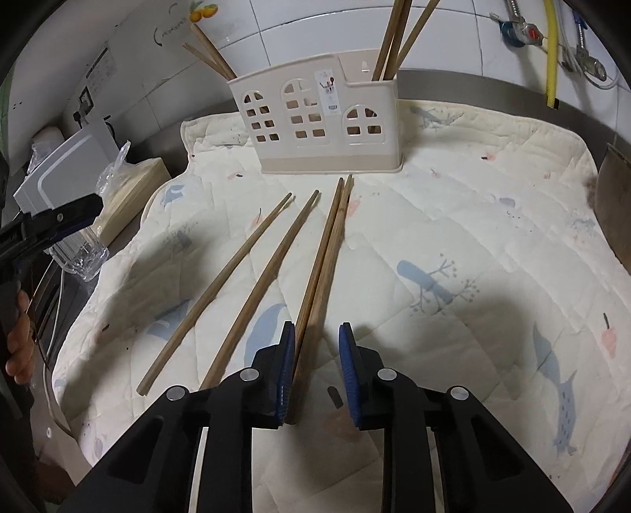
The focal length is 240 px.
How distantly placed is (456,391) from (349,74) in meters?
0.310

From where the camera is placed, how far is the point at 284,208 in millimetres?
249

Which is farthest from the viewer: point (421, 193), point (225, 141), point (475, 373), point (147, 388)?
point (225, 141)

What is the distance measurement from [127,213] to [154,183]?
9.3cm

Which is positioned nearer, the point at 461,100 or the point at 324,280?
the point at 324,280

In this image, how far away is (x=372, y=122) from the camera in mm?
220

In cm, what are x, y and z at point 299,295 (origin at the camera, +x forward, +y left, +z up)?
(16.7, 1.1, -2.7)

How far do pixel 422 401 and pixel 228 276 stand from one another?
0.575 ft

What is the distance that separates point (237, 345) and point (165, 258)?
164 mm

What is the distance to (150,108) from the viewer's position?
1.310ft

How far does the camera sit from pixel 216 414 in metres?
0.055

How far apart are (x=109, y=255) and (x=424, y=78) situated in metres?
0.579

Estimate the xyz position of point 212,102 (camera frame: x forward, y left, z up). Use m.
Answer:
(0.379, 0.202, 0.306)

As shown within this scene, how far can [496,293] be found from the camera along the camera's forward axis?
0.130 meters

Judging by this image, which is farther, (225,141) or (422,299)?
(225,141)

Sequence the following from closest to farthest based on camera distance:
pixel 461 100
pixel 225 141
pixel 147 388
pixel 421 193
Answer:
pixel 147 388 < pixel 421 193 < pixel 461 100 < pixel 225 141

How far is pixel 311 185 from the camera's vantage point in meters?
0.269

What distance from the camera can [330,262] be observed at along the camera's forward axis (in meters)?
0.177

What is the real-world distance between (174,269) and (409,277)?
0.725 feet

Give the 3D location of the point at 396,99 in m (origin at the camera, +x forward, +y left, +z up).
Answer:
(0.203, -0.084, 0.164)

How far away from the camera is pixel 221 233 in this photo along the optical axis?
24.6cm

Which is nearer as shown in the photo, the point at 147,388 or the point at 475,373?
the point at 475,373

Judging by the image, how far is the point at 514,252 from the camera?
14.6cm
